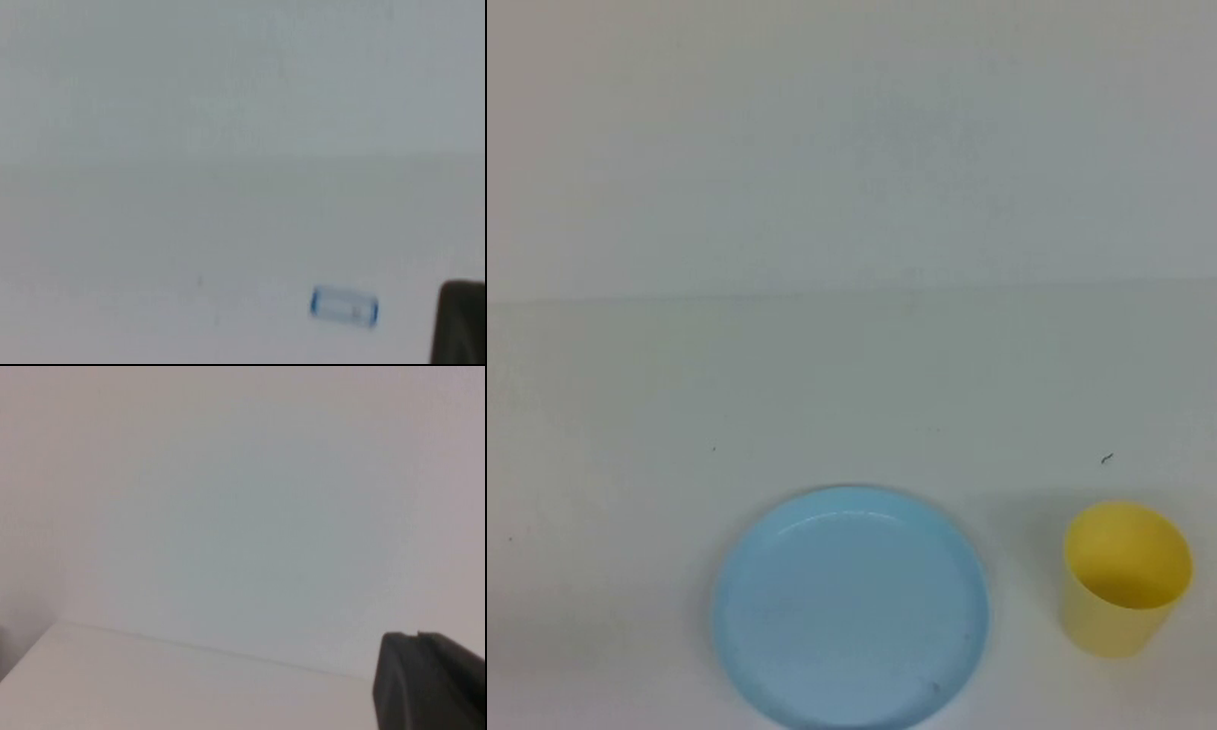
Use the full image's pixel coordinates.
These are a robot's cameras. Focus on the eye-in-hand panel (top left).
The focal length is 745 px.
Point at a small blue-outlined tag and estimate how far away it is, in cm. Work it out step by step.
Position in the image: (345, 307)
Edges: (311, 300), (378, 312)
Size in the image = √((378 - 311)² + (312 - 300)²) = 68 px
Physical size ≈ 3.8 cm
Distance = focal length × physical size / size in the image = 745 × 3.8 / 68 = 41.6 cm
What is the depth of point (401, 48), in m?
0.48
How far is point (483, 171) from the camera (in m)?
0.50
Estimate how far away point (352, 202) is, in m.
0.50
